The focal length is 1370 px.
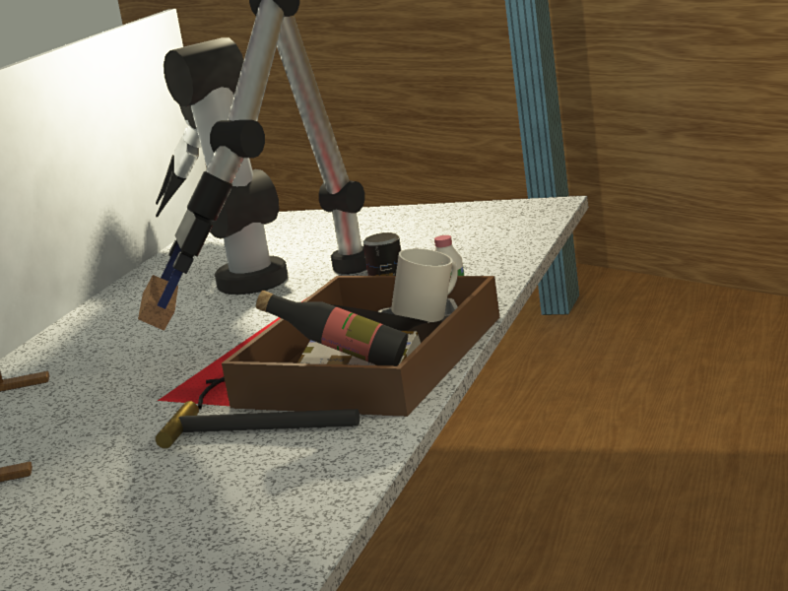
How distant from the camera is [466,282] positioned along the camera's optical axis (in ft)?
7.611

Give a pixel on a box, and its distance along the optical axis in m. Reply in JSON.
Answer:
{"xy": [152, 300], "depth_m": 2.232}

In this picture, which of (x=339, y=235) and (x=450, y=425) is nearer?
(x=339, y=235)

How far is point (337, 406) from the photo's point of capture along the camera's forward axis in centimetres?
203.1

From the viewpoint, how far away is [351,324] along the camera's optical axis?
203.1cm

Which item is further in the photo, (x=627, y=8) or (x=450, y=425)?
(x=627, y=8)

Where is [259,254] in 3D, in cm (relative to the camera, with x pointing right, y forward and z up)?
(-26.1, 266.9, 7.9)

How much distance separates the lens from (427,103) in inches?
214.93

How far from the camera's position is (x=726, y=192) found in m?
4.533

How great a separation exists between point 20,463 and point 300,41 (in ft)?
3.101

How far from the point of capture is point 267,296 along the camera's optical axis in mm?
2071

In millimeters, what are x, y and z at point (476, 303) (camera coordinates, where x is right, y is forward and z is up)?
(133, 2228, -14)

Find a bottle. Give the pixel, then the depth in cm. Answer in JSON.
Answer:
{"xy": [339, 329], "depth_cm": 203.0}

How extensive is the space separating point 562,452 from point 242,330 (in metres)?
1.426

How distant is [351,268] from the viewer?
2676 millimetres

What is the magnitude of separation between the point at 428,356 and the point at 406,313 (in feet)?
0.469

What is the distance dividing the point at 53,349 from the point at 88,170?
0.447m

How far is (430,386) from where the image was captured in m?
2.063

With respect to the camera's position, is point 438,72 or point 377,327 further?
point 438,72
